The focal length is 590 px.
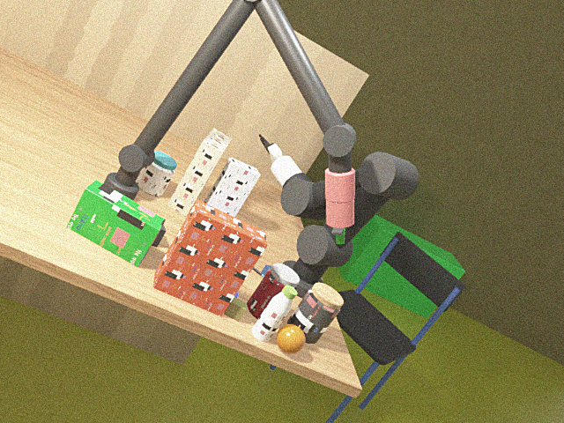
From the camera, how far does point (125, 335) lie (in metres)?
2.477

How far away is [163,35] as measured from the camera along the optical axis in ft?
6.467

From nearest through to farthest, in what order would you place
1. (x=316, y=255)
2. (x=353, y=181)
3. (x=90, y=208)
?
(x=90, y=208)
(x=353, y=181)
(x=316, y=255)

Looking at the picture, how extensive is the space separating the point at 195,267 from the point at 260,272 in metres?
0.354

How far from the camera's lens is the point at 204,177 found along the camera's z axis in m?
1.539

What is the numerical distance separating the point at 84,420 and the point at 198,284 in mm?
1130

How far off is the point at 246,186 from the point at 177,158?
417 mm

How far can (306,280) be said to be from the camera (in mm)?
1554

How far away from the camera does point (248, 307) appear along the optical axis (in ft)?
4.383

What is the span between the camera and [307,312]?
4.372ft

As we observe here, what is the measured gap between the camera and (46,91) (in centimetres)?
179.6

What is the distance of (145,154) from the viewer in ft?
4.674

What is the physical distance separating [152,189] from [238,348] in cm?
53.9

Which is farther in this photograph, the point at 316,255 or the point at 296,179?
the point at 296,179

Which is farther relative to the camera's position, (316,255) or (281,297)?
(316,255)

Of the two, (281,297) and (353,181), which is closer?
(281,297)

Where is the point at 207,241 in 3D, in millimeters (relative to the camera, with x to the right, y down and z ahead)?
(-148, 61, 1172)

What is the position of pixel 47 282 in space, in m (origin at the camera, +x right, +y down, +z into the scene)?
(-0.941, 0.285, 2.318)

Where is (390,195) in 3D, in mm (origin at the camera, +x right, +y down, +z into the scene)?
(260, -39, 1437)

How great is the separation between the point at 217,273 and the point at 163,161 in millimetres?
459

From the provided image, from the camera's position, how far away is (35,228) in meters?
1.150

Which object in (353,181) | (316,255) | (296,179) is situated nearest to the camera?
(353,181)

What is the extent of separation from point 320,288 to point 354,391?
0.238 m
